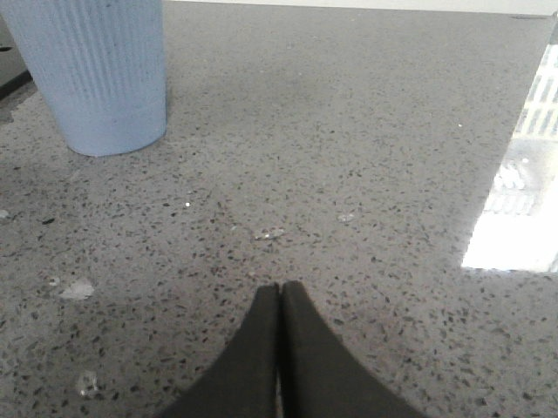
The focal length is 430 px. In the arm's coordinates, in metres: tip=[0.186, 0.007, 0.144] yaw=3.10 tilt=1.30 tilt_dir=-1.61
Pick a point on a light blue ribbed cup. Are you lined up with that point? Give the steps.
Light blue ribbed cup: pixel (93, 54)
Going straight down, the gripper lands at: (286, 381)
Error right in the picture ~ -0.084 m
Error up in the picture ~ 0.124 m
Picture right, in the arm's axes = (cos(yaw), sin(yaw)) = (cos(3.10), sin(3.10)) = (-0.999, 0.042)
Picture up, in the arm's axes = (-sin(yaw), cos(yaw)) = (-0.042, -0.999)
Move = error right * picture right + error up * picture up = -0.084 * (-0.999, 0.042) + 0.124 * (-0.042, -0.999) = (0.079, -0.127) m
Goal = tip + move = (0.186, 0.007) + (0.079, -0.127) = (0.265, -0.120) m
Length of the move = sqrt(0.079**2 + (-0.127)**2) = 0.150 m
Lined up (within 0.02 m)? 0.150 >= 0.02, so no
